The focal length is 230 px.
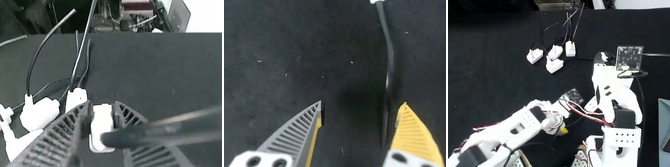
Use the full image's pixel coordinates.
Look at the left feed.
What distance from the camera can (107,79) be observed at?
38.2 cm

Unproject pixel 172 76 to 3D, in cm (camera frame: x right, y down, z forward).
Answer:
(10.3, -1.2, 38.6)

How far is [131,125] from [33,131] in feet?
0.78

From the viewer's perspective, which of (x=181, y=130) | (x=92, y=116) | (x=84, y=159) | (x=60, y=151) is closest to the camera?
(x=181, y=130)

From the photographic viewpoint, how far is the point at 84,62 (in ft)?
1.33

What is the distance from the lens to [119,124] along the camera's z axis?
0.363 ft

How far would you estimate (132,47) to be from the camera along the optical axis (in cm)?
43.3

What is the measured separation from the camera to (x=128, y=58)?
16.24 inches

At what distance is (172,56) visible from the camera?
16.44 inches

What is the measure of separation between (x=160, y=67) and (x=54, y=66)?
18.2 centimetres

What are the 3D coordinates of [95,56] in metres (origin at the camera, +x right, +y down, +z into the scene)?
(-0.028, -0.049, 0.418)

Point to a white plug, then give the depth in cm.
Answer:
[99, 128], 11.6 cm

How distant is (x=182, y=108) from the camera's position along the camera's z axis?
34.7 cm

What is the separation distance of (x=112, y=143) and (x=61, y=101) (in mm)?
271

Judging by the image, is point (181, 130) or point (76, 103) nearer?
point (181, 130)

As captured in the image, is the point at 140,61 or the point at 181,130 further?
the point at 140,61

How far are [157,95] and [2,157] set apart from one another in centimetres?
22.7

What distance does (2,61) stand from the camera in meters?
0.41
